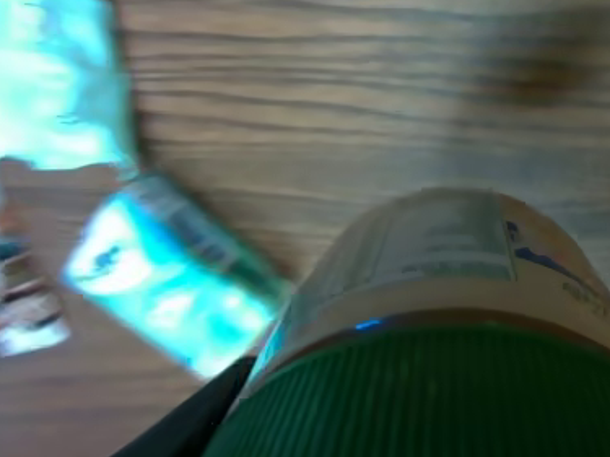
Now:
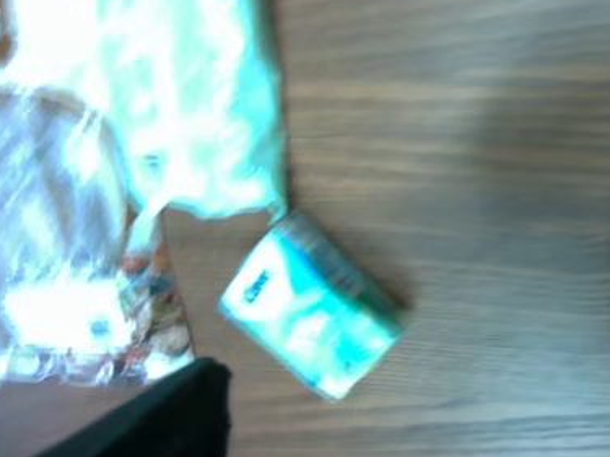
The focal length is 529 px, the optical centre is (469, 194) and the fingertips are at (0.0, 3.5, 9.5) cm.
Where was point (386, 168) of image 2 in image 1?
[254, 119]
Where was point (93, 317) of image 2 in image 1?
out of view
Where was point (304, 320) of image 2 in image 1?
[168, 293]
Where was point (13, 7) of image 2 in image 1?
out of view
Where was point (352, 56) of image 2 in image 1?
out of view
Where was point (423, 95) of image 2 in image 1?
[288, 30]
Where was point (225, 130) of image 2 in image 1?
[40, 74]
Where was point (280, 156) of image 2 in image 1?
[122, 104]
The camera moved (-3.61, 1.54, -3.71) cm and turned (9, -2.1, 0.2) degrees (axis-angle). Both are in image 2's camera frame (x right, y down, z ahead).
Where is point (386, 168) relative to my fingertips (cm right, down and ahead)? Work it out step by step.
Match in image 1: (254, 119)
Lens distortion: small
Corrected for the turn = (254, 119) rotated by (-9, 2.1, -0.2) degrees = (278, 204)
Shift in x = 278 - 386 = -108 px
Pixels from centre = 278 - 469 = -191 px
Depth = (focal length × move right - pixels from centre × move ahead) / shift = (529 × (-3.61) - (-191) × (-3.71)) / (-108) = (-1909.69 - 708.61) / (-108) = -2618.3 / (-108) = 24.2 cm
Right of the camera = (x - centre x) × depth / focal length = (386 - 469) × 24.2 / 529 = -3.8 cm
Down from the camera = (y - centre y) × depth / focal length = (168 - 194) × 24.2 / 529 = -1.2 cm
Offset = (right, down, depth) - fingertips = (-3.8, -1.2, 24.2) - (0.0, 3.5, 9.5) = (-3.8, -4.7, 14.7) cm
Between the fingers? no
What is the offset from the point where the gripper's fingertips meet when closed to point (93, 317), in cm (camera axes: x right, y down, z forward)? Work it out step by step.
Match in image 1: out of view, so can't triangulate
Depth ≈ 26.1 cm
Right of the camera ≈ -18.8 cm
Down from the camera ≈ 6.2 cm
Offset = (right, down, depth) - fingertips = (-18.8, 6.2, 26.1) - (0.0, 3.5, 9.5) = (-18.8, 2.7, 16.6) cm
Between the fingers? no
